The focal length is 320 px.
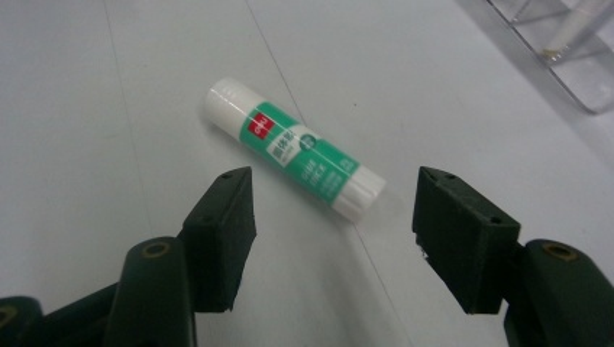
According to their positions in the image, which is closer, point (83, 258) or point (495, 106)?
point (83, 258)

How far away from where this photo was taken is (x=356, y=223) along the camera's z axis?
0.515ft

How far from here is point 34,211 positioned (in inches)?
5.86

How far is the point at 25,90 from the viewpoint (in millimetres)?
177

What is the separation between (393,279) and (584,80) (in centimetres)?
19.4

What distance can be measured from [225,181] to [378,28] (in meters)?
0.182

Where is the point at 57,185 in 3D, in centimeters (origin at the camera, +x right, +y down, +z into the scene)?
(-12.4, 0.6, 15.5)

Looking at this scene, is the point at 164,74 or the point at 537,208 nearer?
the point at 537,208

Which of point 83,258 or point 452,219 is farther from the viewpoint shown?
point 83,258

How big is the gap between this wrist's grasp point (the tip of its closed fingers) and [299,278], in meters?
0.054

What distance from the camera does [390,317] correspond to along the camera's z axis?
0.458ft

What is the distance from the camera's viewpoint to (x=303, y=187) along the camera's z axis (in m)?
0.152

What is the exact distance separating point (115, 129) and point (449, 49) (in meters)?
0.216

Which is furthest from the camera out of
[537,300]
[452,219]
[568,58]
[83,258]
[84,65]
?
[568,58]

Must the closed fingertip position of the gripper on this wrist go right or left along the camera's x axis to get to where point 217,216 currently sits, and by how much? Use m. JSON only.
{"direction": "left", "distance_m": 0.029}

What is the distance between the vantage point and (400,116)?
0.615 ft

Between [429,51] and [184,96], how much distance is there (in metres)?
0.162

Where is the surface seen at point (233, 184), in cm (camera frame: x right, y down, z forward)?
(-2.0, 0.3, 8.6)

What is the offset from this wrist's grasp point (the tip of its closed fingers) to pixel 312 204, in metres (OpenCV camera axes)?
(-0.006, 0.009, 0.047)

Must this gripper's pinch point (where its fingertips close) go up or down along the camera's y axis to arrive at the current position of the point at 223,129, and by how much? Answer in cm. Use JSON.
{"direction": "up", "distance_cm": 2.9}

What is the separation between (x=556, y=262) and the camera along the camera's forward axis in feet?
0.199

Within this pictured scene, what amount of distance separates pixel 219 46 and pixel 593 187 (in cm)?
23.5

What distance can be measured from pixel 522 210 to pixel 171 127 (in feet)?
0.638

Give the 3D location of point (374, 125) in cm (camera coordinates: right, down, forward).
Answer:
(4.0, -2.8, 18.3)

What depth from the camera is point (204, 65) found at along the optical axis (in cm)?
19.4

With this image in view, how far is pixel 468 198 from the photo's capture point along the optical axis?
7.7 cm

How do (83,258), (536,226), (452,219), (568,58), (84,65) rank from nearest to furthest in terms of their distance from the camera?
(452,219) → (83,258) → (536,226) → (84,65) → (568,58)
